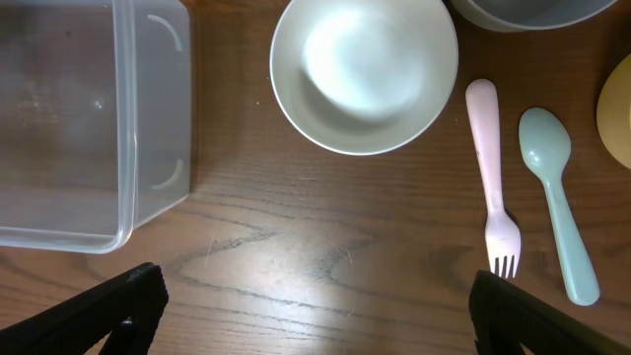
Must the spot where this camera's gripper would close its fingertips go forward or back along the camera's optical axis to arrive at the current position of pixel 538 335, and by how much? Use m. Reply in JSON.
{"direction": "back", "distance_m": 0.030}

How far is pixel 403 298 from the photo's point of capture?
270 mm

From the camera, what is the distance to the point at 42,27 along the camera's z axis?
0.272 metres

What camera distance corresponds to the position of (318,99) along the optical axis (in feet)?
0.831

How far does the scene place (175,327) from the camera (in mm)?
301

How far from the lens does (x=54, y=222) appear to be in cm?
30.0

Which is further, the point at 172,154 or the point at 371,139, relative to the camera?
the point at 172,154

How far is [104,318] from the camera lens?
0.070 m

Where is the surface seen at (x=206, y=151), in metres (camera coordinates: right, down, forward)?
(-0.090, -0.021, 0.273)

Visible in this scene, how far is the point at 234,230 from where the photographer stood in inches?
11.02

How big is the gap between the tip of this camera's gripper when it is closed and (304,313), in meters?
0.207

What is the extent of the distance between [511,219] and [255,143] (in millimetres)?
213

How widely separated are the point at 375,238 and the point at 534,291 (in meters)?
0.135

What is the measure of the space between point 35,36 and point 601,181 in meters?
0.475

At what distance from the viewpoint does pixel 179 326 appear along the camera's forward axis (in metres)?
0.300

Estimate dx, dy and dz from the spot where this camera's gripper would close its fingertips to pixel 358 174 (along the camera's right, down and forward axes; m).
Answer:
(0.037, -0.037, 0.165)

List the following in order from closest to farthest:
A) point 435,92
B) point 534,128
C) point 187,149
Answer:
point 435,92, point 534,128, point 187,149

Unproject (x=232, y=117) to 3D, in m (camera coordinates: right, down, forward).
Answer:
(-0.067, -0.049, 0.266)

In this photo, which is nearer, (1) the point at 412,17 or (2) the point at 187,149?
(1) the point at 412,17

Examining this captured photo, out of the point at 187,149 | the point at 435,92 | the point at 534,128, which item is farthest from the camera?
the point at 187,149

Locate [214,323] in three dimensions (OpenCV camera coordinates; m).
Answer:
(-0.091, 0.137, 0.296)

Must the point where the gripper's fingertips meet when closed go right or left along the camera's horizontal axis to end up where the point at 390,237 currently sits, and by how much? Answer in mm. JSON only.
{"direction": "right", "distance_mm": 65}

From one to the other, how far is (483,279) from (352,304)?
20.7 centimetres

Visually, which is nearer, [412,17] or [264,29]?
[412,17]

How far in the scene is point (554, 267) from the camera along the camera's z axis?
0.825 feet

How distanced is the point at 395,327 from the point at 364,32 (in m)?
0.245
